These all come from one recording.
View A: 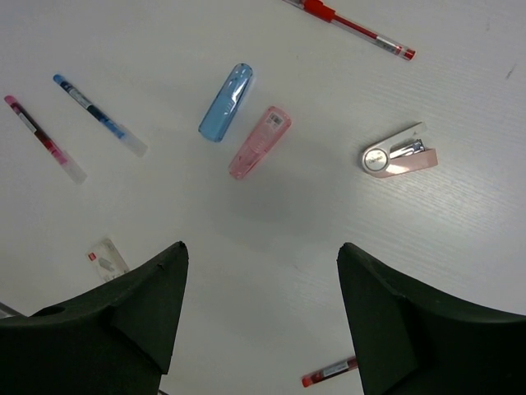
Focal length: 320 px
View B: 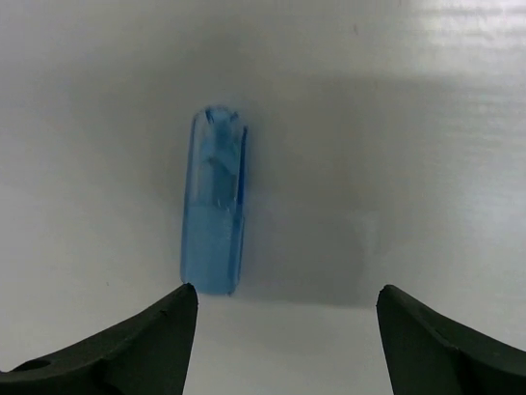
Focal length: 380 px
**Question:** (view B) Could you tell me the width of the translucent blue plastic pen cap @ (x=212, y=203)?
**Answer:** 0.9 inches

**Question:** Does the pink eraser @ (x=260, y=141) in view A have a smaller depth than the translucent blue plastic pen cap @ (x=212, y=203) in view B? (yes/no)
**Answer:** No

